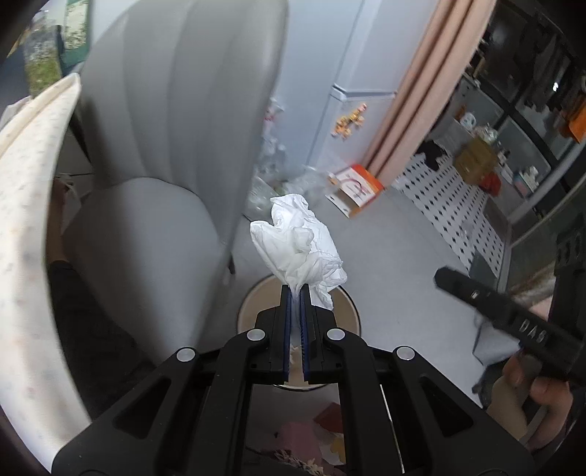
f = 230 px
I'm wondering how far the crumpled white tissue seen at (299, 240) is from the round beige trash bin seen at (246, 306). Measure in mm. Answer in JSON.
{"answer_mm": 318}
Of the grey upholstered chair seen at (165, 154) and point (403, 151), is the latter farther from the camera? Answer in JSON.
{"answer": true}
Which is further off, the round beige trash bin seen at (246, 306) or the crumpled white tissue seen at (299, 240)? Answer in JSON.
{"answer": "round beige trash bin"}
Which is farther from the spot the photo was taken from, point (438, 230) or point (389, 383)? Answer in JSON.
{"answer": "point (438, 230)"}
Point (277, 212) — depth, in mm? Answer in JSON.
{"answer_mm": 156}
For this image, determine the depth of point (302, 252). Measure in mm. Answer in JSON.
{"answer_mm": 125}
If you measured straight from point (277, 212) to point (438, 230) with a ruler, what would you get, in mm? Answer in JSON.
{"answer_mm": 1460}
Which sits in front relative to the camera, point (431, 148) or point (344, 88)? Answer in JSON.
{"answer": "point (344, 88)"}
